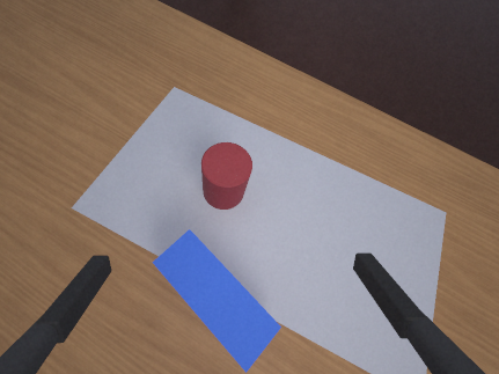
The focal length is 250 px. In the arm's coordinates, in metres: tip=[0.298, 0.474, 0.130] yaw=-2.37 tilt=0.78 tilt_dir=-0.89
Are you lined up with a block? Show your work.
Block: at (218, 299)
Spot straight below the gripper: (219, 282)
Error right in the image ≈ -0.001 m
Error up in the image ≈ -0.013 m
Image right, in the arm's axes = (cos(yaw), sin(yaw)) = (cos(-2.37), sin(-2.37)) = (-0.717, -0.697)
Image up, in the arm's axes = (-sin(yaw), cos(yaw)) = (0.697, -0.717)
Move = error right × image right + error up × image up = -0.001 × (-0.717, -0.697) + (-0.013) × (0.697, -0.717) = (-0.008, 0.010) m
New position = tip + move = (0.298, 0.474) + (-0.008, 0.010) = (0.290, 0.484) m
Length of the move = √((-0.008)² + 0.010²) = 0.013 m
Lined up (within 0.02 m)? 0.013 < 0.02, so yes
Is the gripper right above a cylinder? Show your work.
Cylinder: at (225, 174)
Spot straight below the gripper: (219, 282)
Error right in the image ≈ 0.004 m
Error up in the image ≈ 0.098 m
Image right, in the arm's axes = (cos(yaw), sin(yaw)) = (cos(-2.37), sin(-2.37)) = (-0.717, -0.697)
Image up, in the arm's axes = (-sin(yaw), cos(yaw)) = (0.697, -0.717)
Move = error right × image right + error up × image up = 0.004 × (-0.717, -0.697) + 0.098 × (0.697, -0.717) = (0.065, -0.073) m
New position = tip + move = (0.298, 0.474) + (0.065, -0.073) = (0.363, 0.401) m
Length of the move = √(0.065² + (-0.073)²) = 0.098 m
Lined up (within 0.02 m)? 0.098 ≥ 0.02, so no
